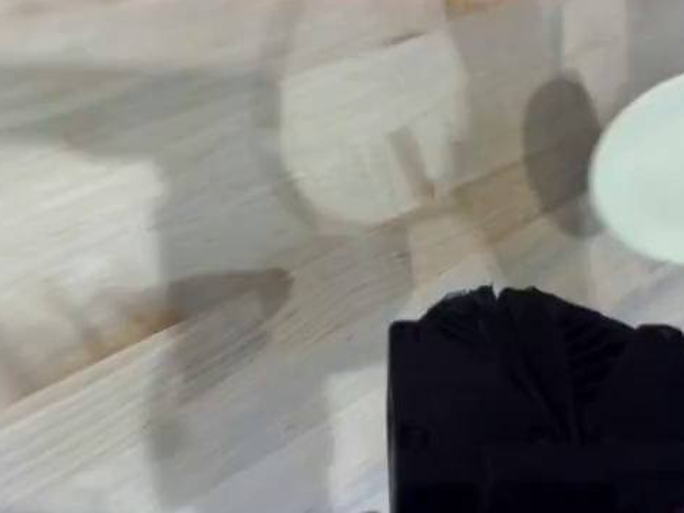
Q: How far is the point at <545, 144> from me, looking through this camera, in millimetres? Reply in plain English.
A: The point at <545, 144> sits 343 mm from the camera.
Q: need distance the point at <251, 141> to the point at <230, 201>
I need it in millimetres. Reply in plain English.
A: Measured point to point, the point at <251, 141> and the point at <230, 201> are 32 mm apart.
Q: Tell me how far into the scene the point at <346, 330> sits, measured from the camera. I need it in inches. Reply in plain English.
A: Relative to the camera, the point at <346, 330> sits at a depth of 11.9 in.
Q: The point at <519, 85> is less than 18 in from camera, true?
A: Yes
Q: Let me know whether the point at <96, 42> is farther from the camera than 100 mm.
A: Yes
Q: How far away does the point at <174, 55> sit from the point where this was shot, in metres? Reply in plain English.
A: The z-distance from the camera to the point at <174, 55> is 0.246 m.
